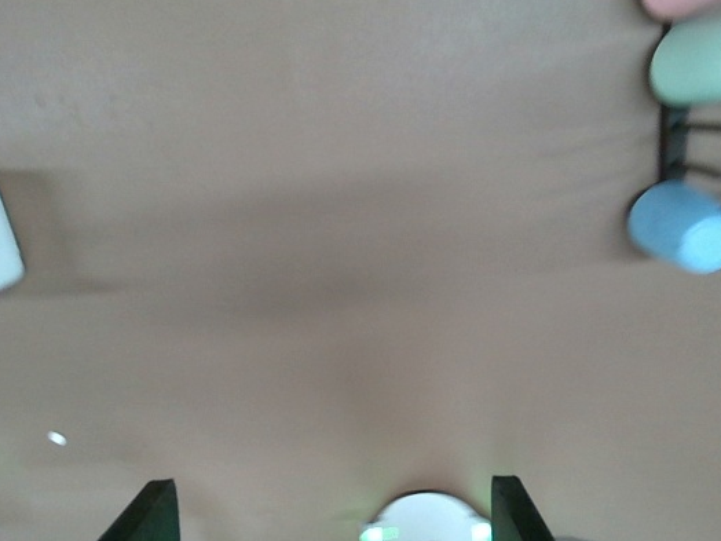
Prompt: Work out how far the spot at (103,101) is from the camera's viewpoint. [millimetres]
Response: 618 millimetres

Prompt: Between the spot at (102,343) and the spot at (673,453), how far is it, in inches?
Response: 30.8 inches

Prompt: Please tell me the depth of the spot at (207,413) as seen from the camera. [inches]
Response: 29.3 inches

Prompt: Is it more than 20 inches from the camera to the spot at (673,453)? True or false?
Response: true

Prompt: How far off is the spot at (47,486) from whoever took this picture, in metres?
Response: 0.825 metres

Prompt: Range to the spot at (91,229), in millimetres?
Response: 670 millimetres

